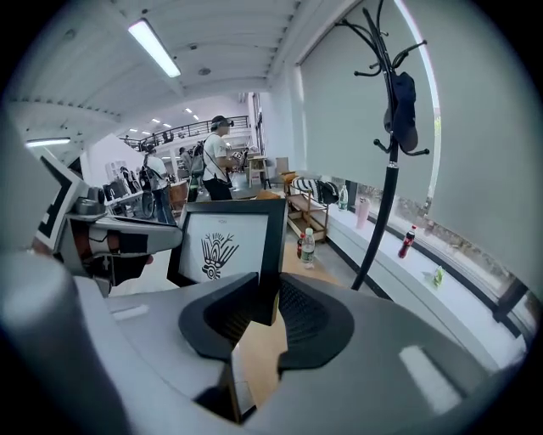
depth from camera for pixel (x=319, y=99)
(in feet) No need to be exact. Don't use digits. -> four feet
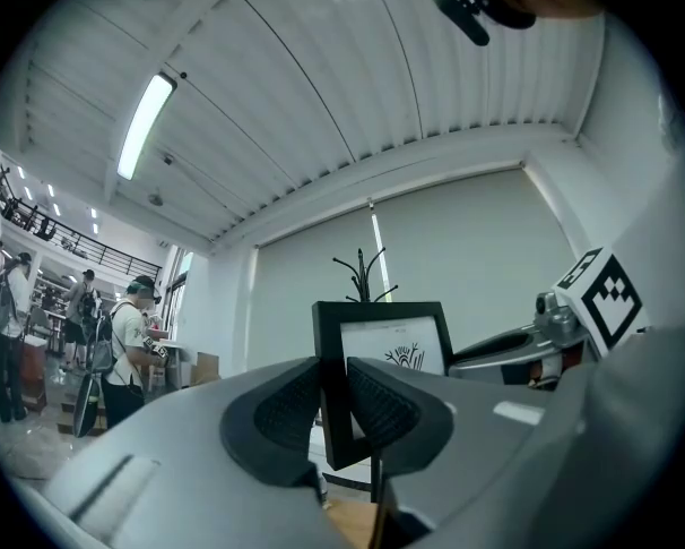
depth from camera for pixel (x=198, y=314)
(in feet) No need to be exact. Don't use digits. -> eight feet
